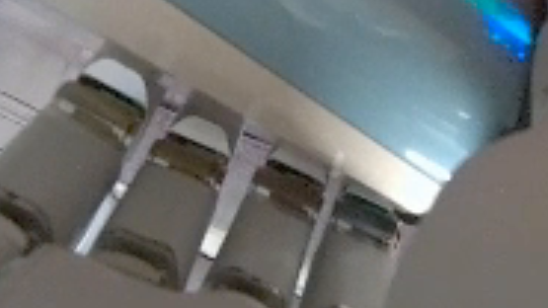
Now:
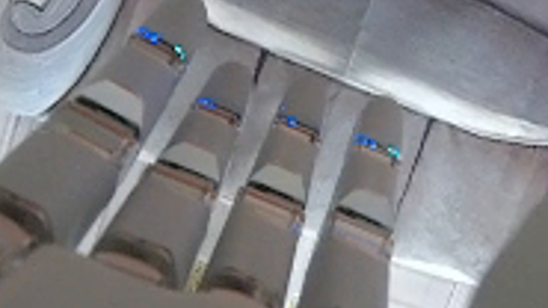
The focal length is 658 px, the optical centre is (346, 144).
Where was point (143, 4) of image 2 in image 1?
hidden
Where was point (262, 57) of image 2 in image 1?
hidden
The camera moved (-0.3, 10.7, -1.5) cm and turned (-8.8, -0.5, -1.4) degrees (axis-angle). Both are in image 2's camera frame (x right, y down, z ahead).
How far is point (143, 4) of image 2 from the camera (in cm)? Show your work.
In image 1: hidden, so can't triangulate
Estimated depth ≈ 67.9 cm
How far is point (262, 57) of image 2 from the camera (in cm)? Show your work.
In image 1: hidden, so can't triangulate
Estimated depth ≈ 70.5 cm
